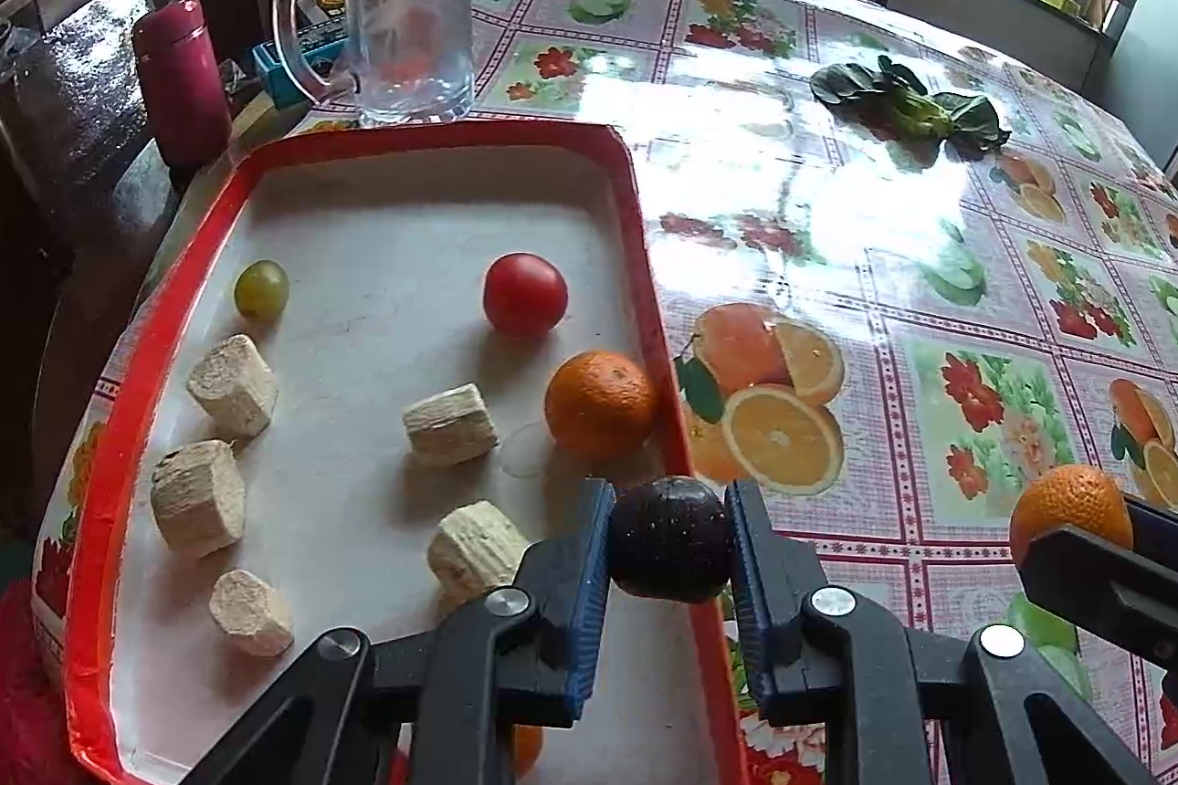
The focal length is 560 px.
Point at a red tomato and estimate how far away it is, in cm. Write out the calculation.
Position in the image: (524, 292)
Edge pixels: (484, 294), (567, 294)
Size in the image = 567 - 484 = 83 px
Actual size ≈ 3.1 cm
Depth = focal length * actual size / size in the image = 560 * 3.1 / 83 = 20.9 cm
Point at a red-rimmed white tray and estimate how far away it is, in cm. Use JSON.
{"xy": [387, 226], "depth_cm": 24.4}
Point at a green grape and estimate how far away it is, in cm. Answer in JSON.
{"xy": [261, 292], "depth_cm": 18.7}
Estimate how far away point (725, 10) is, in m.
0.432
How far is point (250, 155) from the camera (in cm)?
22.6
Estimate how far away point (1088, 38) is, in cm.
123.9
